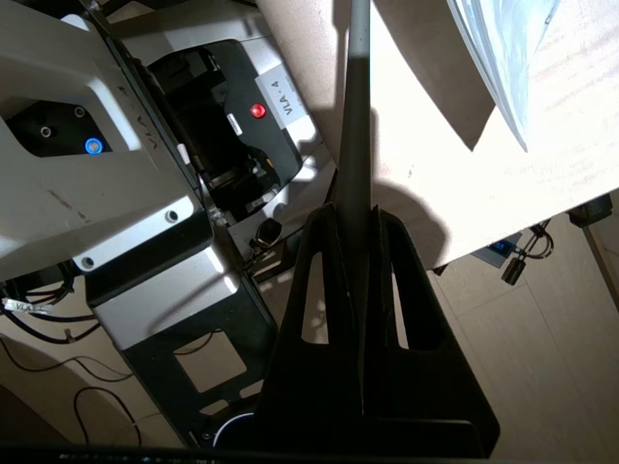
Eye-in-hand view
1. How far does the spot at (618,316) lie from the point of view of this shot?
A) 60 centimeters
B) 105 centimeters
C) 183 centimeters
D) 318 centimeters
B) 105 centimeters
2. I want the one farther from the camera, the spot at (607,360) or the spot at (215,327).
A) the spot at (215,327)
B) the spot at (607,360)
B) the spot at (607,360)
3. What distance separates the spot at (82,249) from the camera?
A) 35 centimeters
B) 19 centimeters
A) 35 centimeters
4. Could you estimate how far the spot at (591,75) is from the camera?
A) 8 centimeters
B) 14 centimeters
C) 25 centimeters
C) 25 centimeters
